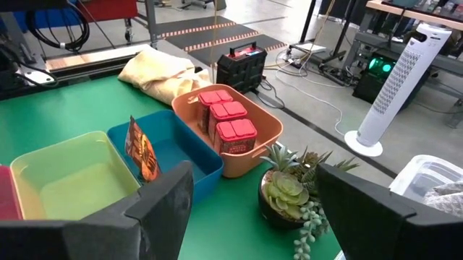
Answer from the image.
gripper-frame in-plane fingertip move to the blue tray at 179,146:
Left by 0.12 meters, down by 0.14 meters.
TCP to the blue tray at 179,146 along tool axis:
0.34 meters.
